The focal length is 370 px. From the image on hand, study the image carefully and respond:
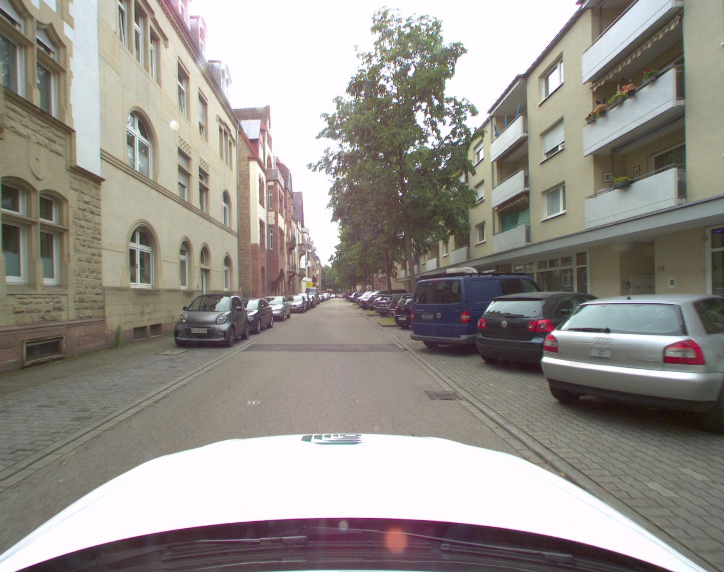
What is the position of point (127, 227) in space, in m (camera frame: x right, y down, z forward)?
(-7.13, -1.76, 10.52)

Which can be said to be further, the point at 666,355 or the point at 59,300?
the point at 59,300

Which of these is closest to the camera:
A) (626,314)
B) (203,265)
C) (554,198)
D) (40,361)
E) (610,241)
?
(626,314)

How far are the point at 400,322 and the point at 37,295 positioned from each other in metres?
12.2

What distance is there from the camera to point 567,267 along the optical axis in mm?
16882

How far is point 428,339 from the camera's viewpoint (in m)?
9.56

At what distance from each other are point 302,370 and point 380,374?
1581 millimetres

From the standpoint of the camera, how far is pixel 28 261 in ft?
23.2

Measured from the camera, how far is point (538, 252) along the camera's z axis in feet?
55.4

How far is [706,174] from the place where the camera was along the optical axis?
35.7 feet

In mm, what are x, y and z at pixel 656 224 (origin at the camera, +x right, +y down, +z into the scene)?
(7693, -1587, 10627)

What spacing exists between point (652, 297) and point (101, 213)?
1163cm

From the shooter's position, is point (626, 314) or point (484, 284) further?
point (484, 284)

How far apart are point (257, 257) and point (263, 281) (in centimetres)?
320

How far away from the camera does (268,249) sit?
3268 centimetres

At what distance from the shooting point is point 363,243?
30.5 meters

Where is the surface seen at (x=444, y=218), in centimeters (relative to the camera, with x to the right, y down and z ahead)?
(384, -320, 1822)

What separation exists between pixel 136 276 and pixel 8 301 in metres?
5.02

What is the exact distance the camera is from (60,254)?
795 centimetres

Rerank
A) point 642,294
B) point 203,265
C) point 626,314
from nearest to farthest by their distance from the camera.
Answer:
point 642,294 < point 626,314 < point 203,265

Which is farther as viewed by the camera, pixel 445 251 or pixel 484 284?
pixel 445 251

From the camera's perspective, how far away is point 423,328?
9.74 metres

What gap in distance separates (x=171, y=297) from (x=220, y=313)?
13.3 ft
